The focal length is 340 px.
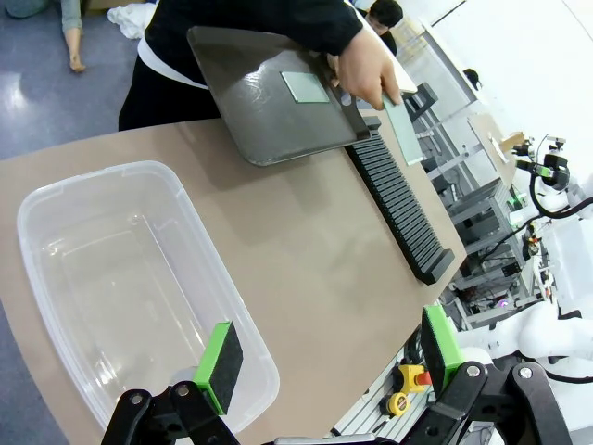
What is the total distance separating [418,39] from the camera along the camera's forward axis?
3516 millimetres

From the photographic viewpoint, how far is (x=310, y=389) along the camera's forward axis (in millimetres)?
513

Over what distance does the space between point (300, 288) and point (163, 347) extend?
0.264m

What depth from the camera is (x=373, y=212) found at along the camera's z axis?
81.7 centimetres

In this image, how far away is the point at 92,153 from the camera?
43.6cm

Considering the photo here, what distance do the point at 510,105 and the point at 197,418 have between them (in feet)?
14.075

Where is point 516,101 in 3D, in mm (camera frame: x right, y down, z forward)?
(2563, -1464, 3135)

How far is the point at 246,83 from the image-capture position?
56.1 cm

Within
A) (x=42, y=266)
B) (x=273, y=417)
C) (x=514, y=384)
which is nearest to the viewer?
(x=514, y=384)

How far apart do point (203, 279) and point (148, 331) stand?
0.341 feet

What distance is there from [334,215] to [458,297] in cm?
261.2

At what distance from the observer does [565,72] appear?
2.603m

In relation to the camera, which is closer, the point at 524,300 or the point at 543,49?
the point at 524,300

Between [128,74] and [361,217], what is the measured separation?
160.6 cm

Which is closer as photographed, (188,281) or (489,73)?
(188,281)

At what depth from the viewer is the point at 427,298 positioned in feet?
2.708

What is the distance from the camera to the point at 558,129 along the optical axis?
2.906 m

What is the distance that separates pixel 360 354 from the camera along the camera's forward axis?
611 millimetres

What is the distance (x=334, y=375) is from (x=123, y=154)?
512 mm

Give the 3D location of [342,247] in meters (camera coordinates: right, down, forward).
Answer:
(0.096, 0.043, 0.695)

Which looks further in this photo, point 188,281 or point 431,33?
point 431,33

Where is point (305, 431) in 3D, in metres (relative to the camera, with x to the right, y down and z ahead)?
(0.014, 0.329, 0.474)

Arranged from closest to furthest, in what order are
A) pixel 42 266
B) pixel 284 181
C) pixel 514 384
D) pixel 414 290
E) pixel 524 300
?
pixel 514 384
pixel 42 266
pixel 284 181
pixel 414 290
pixel 524 300
